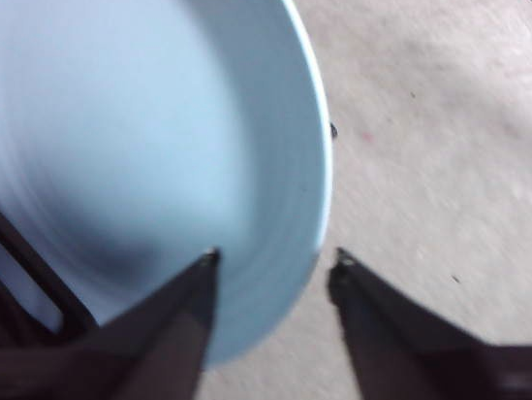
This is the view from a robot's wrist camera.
Operator: From the tips of the fingers, how far forward along the approach axis is the blue plate at (x=135, y=116) (cm)? Format: JSON
Robot: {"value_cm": 5}
Operator: Vertically, in the tool's frame, how far is it from the tool tip's line to the blue plate at (x=135, y=116) (cm)? Format: JSON Use signs: + is down.
Robot: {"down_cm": -3}
Operator: Tell me the sideways offset of the blue plate at (x=135, y=116) relative to the end effector. (Unit: cm) Format: JSON Positive means right.
Robot: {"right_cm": -6}
